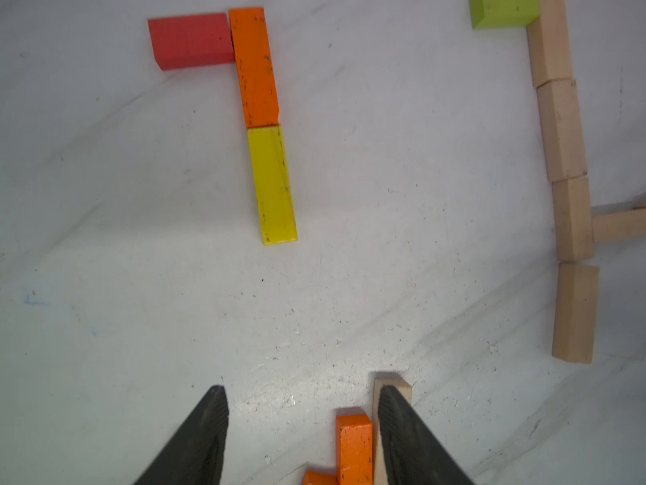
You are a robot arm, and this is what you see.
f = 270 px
**Question:** Is the orange block located at <246, 19> still farther away than 37 centimetres along the line the tool tip is pointing? Reply YES or NO.
**Answer:** NO

**Question:** how much sideways and how much vertical for the gripper to target the yellow block located at <265, 138>
I need it in cm. Reply in plain English.
**Answer:** Correction is 2.5 centimetres left and 6.0 centimetres up.

**Question:** Compute the distance along the gripper's forward axis from the finger tips to the red block located at <192, 39>. I need it in cm. Reply in plain English.
**Answer:** Approximately 18.9 centimetres.

**Question:** wrist camera vertical offset from the tool axis to the orange block located at <246, 19>
I need it in cm. Reply in plain English.
**Answer:** 13.8 centimetres up.

**Question:** How far the fingers are from the plain wooden block located at <548, 29> in cm? Reply in plain English.
**Answer:** Approximately 37.3 centimetres.

